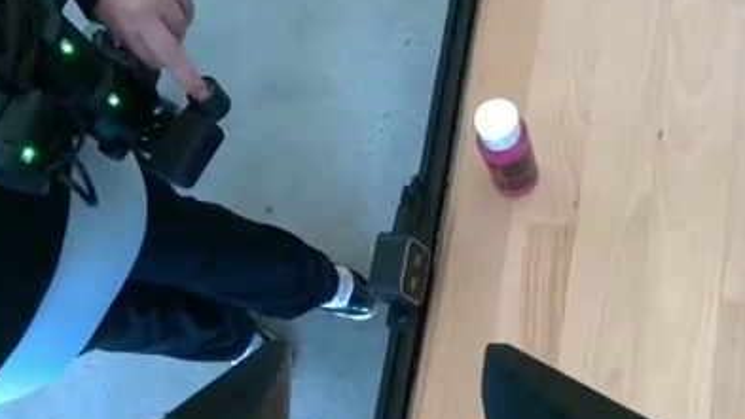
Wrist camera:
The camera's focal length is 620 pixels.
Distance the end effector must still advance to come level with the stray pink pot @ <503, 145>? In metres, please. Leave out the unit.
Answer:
0.298
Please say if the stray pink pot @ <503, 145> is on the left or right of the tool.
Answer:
right
